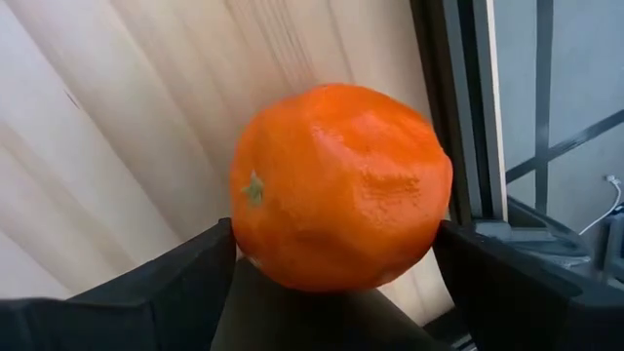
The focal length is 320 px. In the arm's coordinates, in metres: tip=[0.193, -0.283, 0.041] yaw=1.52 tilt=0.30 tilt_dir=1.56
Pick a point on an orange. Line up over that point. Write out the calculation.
Orange: at (341, 172)
Where the gripper would land: (339, 231)
Error right in the image ~ -0.009 m
Error up in the image ~ 0.029 m
Image right, in the arm's axes = (cos(yaw), sin(yaw)) = (cos(1.52), sin(1.52)) = (0.051, 0.999)
Image up, in the arm's axes = (-sin(yaw), cos(yaw)) = (-0.999, 0.051)
Move = error right * image right + error up * image up = -0.009 * (0.051, 0.999) + 0.029 * (-0.999, 0.051) = (-0.029, -0.008) m
Goal = tip + move = (0.193, -0.283) + (-0.029, -0.008) = (0.164, -0.291) m
Length of the move = sqrt((-0.029)**2 + (-0.008)**2) = 0.030 m
Lined up already (within 0.02 m)? 0.030 >= 0.02, so no
